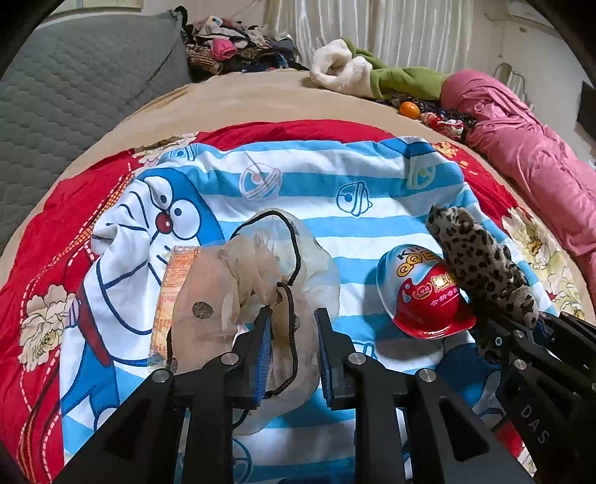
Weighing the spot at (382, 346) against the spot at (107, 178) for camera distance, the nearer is the spot at (382, 346).
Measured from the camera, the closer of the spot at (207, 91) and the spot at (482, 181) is the spot at (482, 181).
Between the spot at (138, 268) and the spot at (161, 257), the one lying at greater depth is the spot at (161, 257).
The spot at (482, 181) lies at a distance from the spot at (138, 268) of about 42 cm.
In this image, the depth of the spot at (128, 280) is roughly 12 cm.
